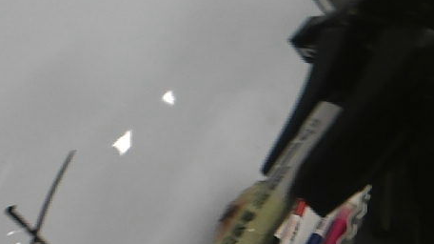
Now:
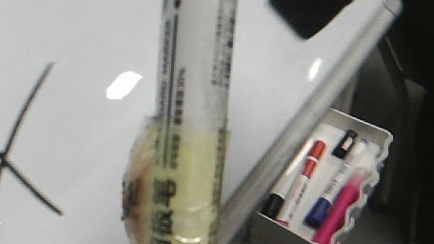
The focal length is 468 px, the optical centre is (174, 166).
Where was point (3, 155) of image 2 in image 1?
[35, 232]
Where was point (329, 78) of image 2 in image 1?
hidden
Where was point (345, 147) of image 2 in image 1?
hidden
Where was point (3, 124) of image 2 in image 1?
[35, 206]
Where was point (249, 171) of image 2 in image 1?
hidden
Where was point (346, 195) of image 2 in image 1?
[336, 228]
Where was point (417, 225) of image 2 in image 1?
out of view
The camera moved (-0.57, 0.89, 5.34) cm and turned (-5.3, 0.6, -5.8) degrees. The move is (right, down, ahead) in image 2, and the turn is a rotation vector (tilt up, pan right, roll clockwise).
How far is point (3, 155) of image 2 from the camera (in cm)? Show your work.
In image 1: (35, 232)
Lens distortion: small
Without the rotation = (35, 232) rotated by (5.3, -0.6, 5.8) degrees = (27, 174)
Parallax in x = 27 - 3 = 24 px
Pixels from centre = 27 - 174 = -147 px
Depth = (focal length * move right - pixels from centre * move ahead) / parallax = (468 * (-0.57) - (-147) * 5.34) / 24 = (-266.76 - (-784.98)) / 24 = 518.22 / 24 = 21.6 cm
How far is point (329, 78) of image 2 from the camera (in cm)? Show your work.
In image 1: hidden, so can't triangulate
Depth by eye ≈ 34.4 cm
